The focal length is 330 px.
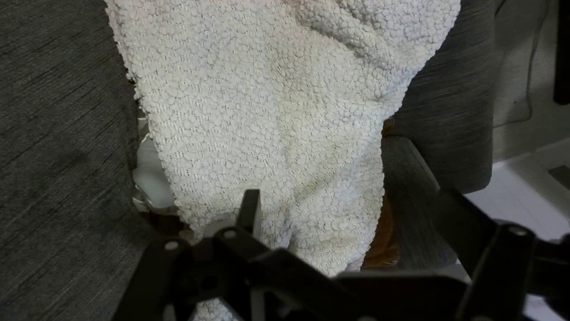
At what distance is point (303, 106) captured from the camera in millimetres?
506

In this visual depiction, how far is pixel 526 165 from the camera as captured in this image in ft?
4.399

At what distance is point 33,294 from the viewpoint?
34.7 centimetres

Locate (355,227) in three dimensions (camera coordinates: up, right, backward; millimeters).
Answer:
(-102, 107, -512)

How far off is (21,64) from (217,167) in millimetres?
241

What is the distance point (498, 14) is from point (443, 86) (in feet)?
1.951

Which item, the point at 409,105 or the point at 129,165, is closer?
the point at 129,165

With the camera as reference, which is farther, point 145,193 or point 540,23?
point 540,23

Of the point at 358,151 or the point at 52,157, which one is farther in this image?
the point at 358,151

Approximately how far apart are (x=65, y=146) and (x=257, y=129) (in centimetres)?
23.0

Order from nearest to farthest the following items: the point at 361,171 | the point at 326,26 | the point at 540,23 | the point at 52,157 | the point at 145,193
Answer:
the point at 52,157 < the point at 145,193 < the point at 326,26 < the point at 361,171 < the point at 540,23

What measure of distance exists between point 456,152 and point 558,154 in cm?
88.9

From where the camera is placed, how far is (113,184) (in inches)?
16.20

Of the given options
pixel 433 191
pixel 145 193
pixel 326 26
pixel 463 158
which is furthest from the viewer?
pixel 463 158

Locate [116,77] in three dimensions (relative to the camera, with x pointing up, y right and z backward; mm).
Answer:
(116, -235, -450)

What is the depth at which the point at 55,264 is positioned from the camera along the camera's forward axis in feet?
1.185

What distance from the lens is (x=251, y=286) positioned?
0.096 meters

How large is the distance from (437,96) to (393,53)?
230mm

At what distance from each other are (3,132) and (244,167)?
26.0cm

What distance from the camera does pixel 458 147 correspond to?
2.464 ft

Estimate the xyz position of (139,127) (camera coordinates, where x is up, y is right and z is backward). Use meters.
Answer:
(0.049, -0.212, -0.468)

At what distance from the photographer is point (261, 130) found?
1.524 ft

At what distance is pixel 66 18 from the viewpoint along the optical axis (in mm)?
413
